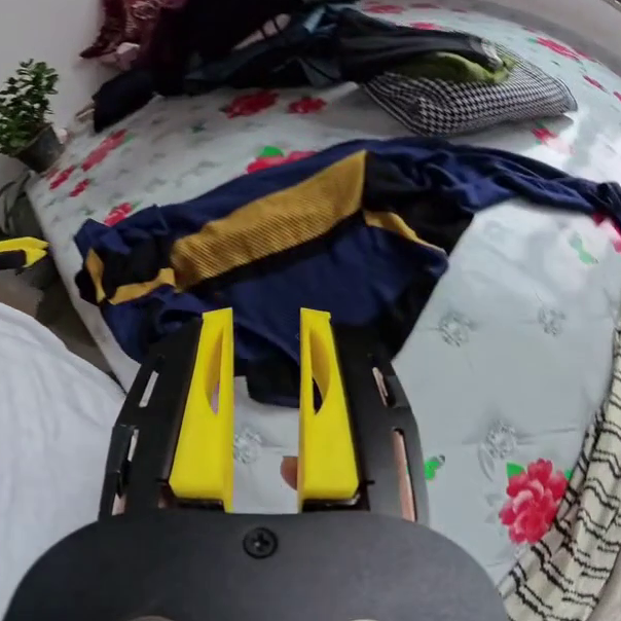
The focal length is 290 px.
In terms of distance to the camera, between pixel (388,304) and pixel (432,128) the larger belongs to pixel (432,128).
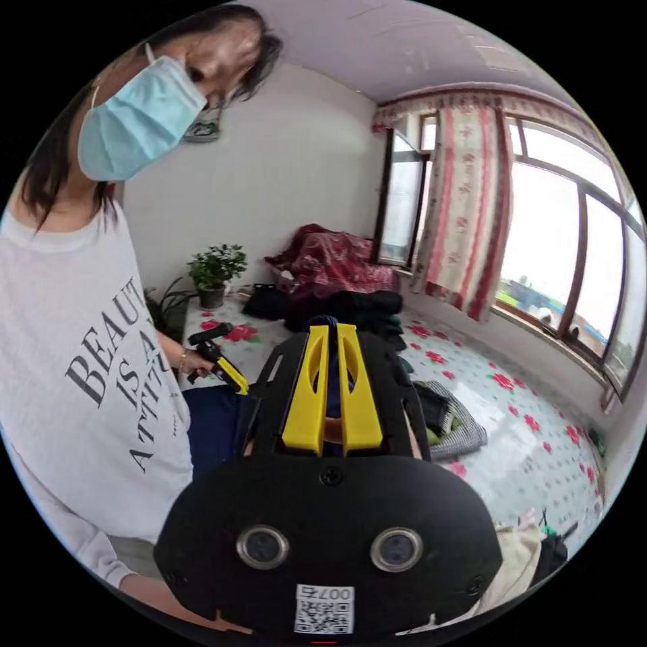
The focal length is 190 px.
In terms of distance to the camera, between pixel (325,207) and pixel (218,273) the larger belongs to pixel (325,207).
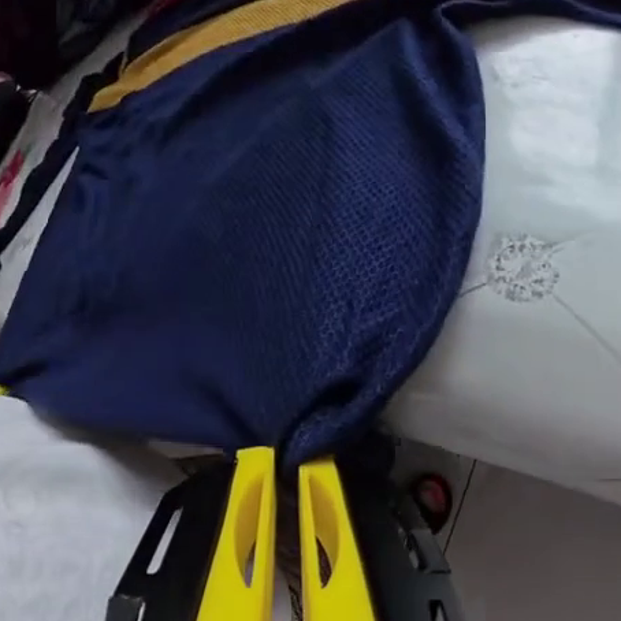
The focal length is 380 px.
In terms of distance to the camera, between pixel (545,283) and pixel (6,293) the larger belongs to pixel (6,293).
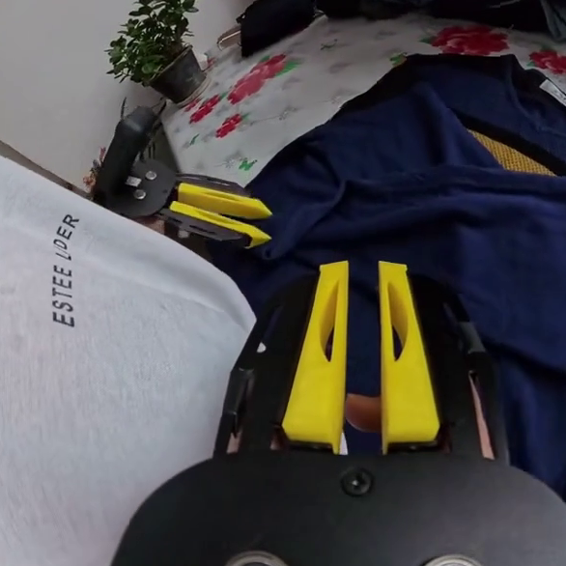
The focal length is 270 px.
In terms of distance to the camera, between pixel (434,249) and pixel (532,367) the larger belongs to pixel (434,249).
